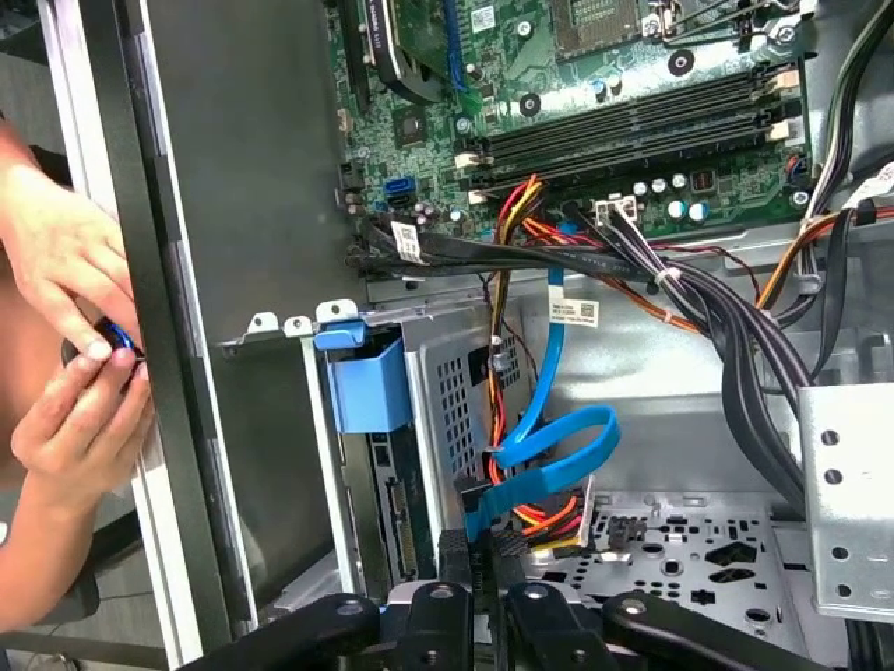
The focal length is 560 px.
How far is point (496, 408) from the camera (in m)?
0.262
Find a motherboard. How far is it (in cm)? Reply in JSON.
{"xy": [665, 105], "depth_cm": 26.1}
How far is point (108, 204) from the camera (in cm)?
46.6
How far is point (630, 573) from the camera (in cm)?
25.0
